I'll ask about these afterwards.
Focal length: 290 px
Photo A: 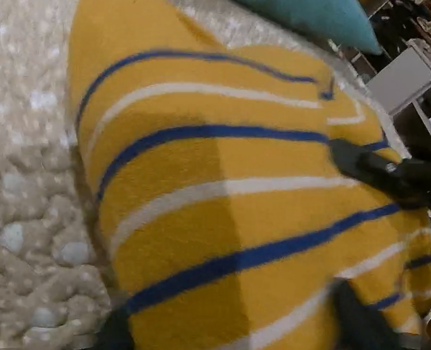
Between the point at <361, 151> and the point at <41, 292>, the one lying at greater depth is the point at <361, 151>.
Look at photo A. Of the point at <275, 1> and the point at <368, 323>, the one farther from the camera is the point at <275, 1>.
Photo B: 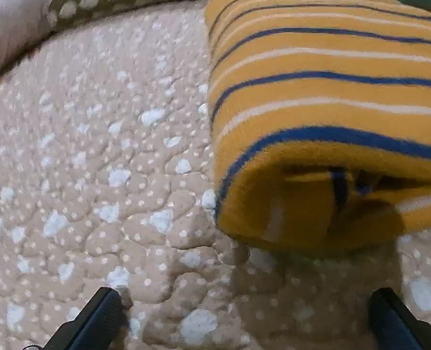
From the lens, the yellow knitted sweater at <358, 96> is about 0.095 metres away.
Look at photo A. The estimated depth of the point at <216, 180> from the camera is 0.084 metres.
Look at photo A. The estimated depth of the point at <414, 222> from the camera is 0.138 metres.
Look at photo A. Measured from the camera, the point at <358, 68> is 2.001 metres away.
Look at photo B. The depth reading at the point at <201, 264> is 0.119 metres.
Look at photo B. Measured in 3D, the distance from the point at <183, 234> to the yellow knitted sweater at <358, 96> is 0.094 metres.
